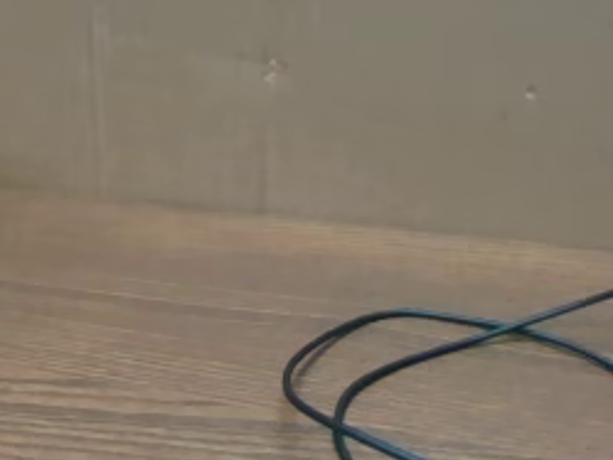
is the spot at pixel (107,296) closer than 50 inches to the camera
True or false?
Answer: True.
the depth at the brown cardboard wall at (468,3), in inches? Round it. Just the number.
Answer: 23
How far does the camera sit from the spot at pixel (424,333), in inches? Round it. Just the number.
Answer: 20
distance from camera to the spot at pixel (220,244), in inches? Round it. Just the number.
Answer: 24
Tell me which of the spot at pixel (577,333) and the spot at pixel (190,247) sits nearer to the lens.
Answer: spot at pixel (577,333)
